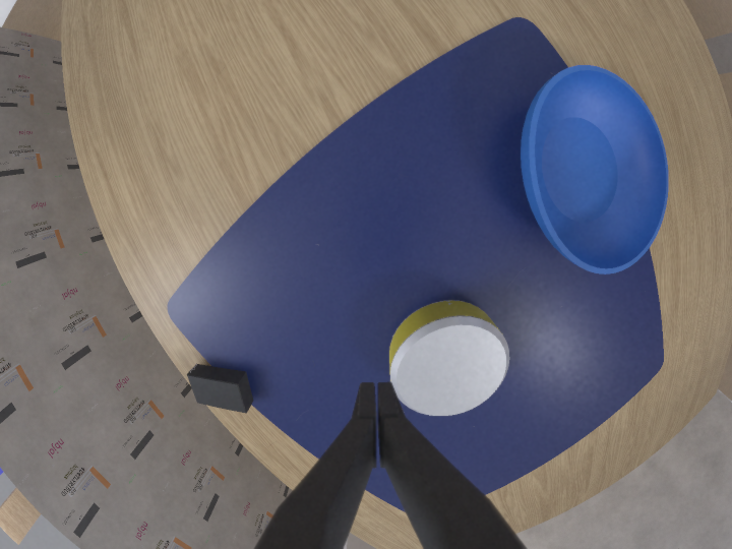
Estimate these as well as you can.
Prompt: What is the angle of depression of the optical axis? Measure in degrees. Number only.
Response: 73

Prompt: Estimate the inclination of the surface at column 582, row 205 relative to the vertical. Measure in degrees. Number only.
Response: 90

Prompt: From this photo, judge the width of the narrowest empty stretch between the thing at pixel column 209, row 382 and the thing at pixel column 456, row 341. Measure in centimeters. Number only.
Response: 12.6

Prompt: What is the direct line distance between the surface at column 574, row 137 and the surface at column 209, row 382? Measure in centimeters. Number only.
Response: 35.1

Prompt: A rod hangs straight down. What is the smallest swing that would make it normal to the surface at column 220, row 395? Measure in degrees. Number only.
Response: 0

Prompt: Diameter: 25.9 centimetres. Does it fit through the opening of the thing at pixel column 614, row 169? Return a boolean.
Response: false

